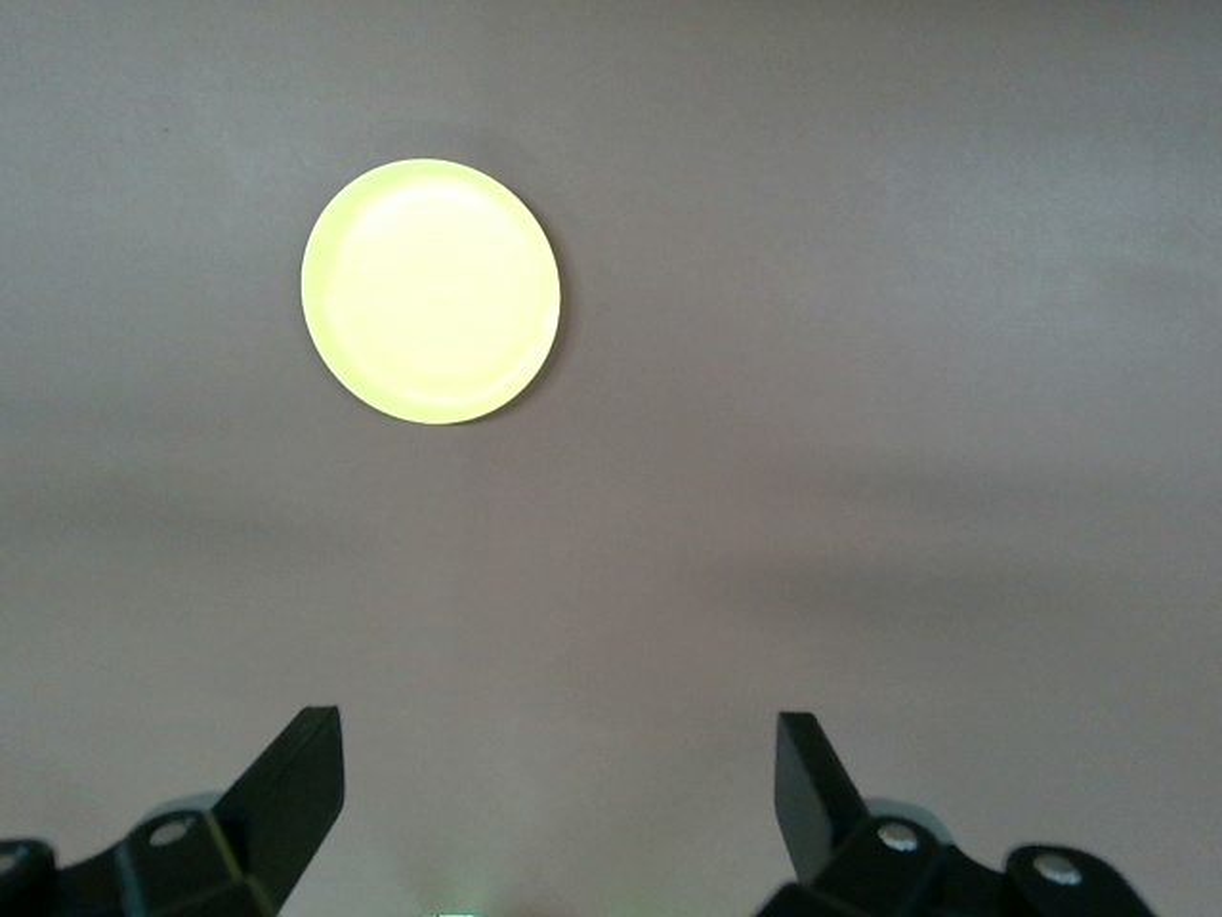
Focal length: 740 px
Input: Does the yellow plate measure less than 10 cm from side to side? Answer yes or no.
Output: no
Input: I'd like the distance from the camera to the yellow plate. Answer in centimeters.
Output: It's about 53.7 cm away.
